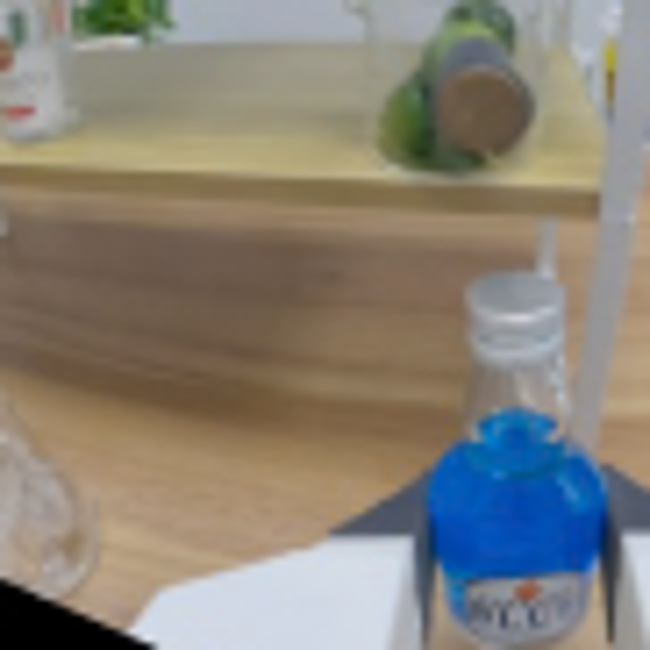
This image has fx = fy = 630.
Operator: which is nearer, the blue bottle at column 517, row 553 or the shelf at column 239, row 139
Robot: The blue bottle is nearer.
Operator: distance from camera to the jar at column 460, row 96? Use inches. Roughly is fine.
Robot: Roughly 5 inches.
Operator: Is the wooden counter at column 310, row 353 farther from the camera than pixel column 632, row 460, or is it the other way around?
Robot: The wooden counter at column 310, row 353, by depth.
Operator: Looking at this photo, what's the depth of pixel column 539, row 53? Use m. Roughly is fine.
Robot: I'd say 0.16 metres.
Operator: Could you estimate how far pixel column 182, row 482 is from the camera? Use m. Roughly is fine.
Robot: Estimated at 0.30 metres.
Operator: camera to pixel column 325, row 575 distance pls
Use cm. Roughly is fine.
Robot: It's roughly 10 centimetres from the lens.
